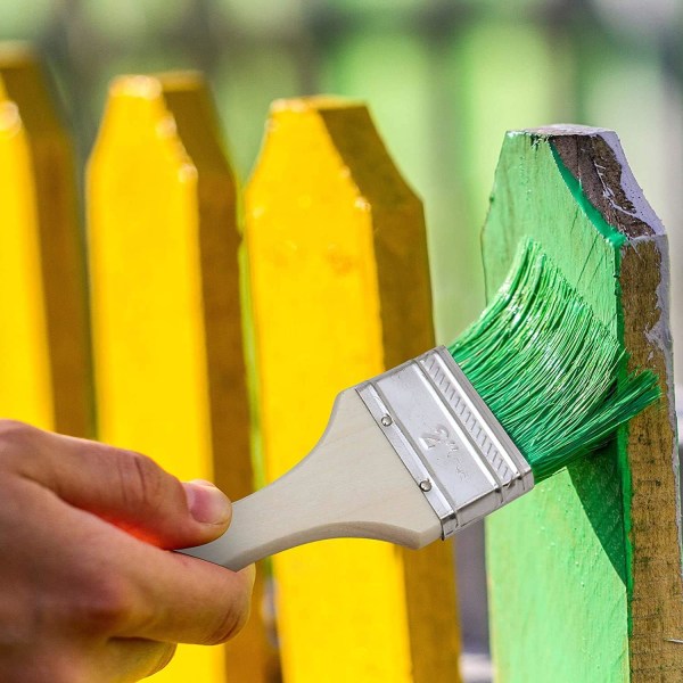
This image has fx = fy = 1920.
The brush bristle at (549, 365) is approximately 5.8 centimeters in width.
The width of the paint brush at (454, 428) is 5.1 centimeters.
Between the yellow painted picket at (170, 310) and the white wooden brush handle at (331, 496), the lens is nearest to the white wooden brush handle.
